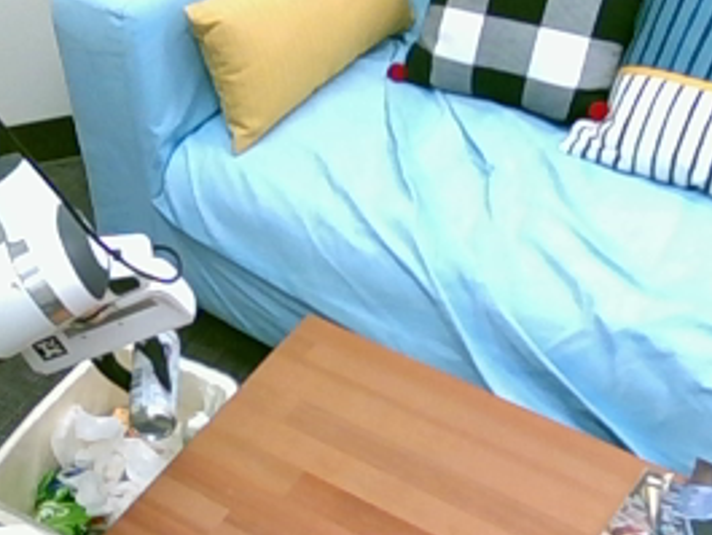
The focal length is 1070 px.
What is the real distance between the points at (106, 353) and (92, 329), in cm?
4.6
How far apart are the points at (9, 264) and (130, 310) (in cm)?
20.6
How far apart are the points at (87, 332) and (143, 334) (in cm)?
6.1
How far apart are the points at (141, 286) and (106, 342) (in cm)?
10.4
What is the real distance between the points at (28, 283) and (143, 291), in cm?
18.0
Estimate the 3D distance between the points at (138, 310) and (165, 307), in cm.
2.9
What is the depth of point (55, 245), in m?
0.97
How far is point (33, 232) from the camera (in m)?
0.98
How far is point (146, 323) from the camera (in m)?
1.17
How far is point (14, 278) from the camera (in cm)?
96.4
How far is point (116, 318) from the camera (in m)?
1.16
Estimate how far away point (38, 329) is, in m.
0.98
